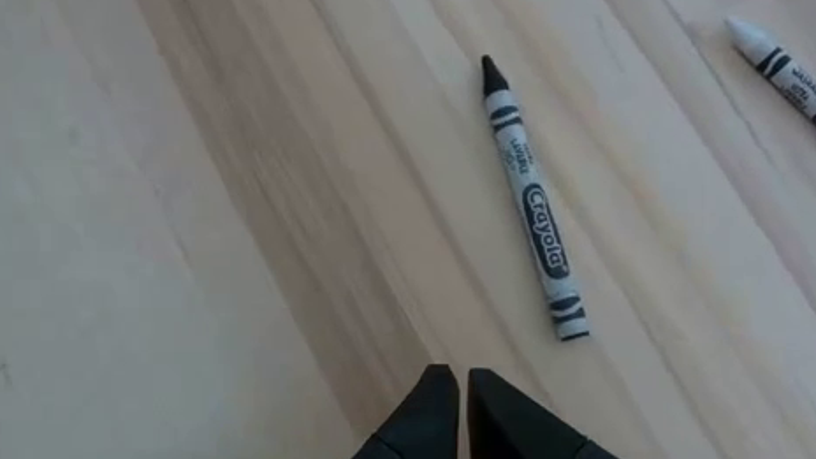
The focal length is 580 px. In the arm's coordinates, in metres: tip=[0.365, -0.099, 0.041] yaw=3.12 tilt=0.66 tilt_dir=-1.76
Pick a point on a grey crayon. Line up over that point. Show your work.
Grey crayon: pixel (524, 180)
Spot straight below the gripper: (430, 409)
Gap right in the image ≈ 0.028 m
Gap up in the image ≈ 0.067 m
Image right, in the arm's axes = (cos(yaw), sin(yaw)) = (cos(3.12), sin(3.12)) = (-1.000, 0.022)
Image up, in the arm's axes = (-sin(yaw), cos(yaw)) = (-0.022, -1.000)
Move = gap right · image right + gap up · image up = 0.028 · (-1.000, 0.022) + 0.067 · (-0.022, -1.000) = (-0.029, -0.066) m
New position = tip + move = (0.365, -0.099) + (-0.029, -0.066) = (0.336, -0.165) m
Distance to move = √((-0.029)² + (-0.066)²) = 0.072 m
Lined up before moving (within 0.02 m)? 0.072 ≥ 0.02, so no
